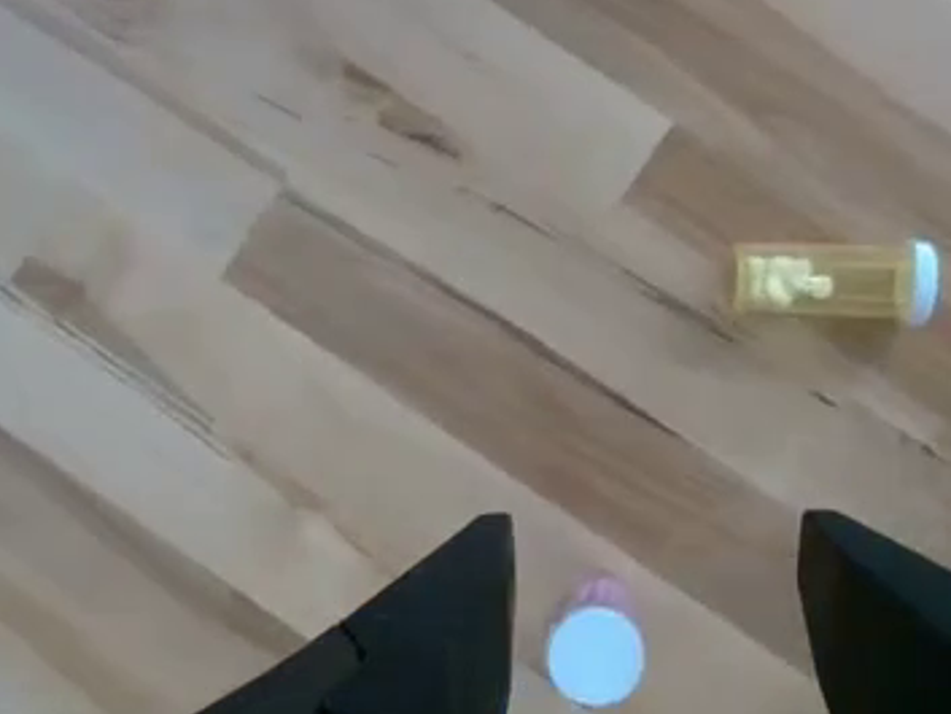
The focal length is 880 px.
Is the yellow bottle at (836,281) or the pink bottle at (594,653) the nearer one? the pink bottle
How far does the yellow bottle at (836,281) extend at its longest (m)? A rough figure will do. 0.07 meters
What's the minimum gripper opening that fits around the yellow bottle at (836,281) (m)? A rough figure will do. 0.03 meters
